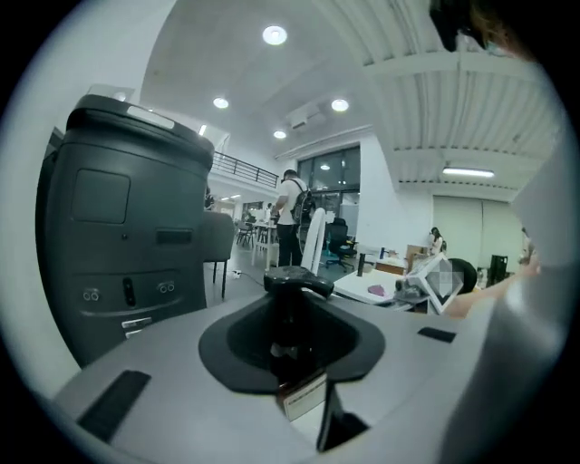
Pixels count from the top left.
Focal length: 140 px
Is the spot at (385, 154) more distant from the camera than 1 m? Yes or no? yes
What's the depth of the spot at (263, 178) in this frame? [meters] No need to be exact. 6.44 m
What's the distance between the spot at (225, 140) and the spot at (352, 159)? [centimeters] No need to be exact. 529 cm
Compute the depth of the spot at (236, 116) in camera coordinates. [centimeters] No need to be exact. 413 cm
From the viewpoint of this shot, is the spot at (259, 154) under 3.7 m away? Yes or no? no
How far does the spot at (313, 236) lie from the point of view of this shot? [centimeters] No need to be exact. 22 cm
